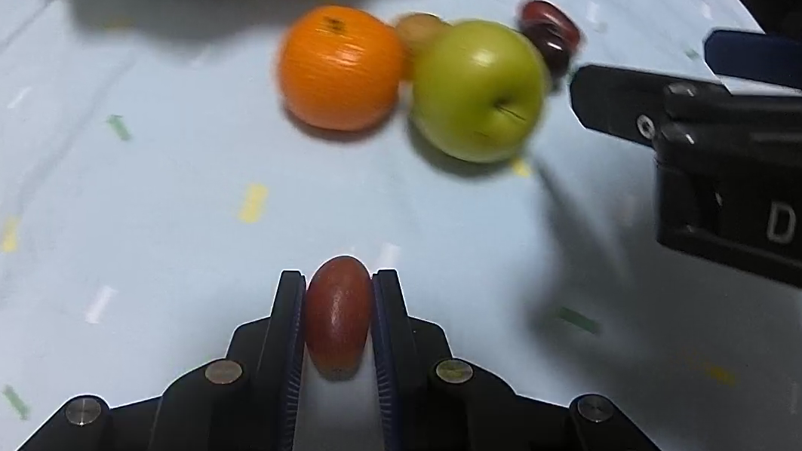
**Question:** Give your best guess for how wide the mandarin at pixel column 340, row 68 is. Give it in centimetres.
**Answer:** 4.2 cm.

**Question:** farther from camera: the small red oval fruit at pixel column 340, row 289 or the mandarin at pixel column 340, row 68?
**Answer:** The mandarin.

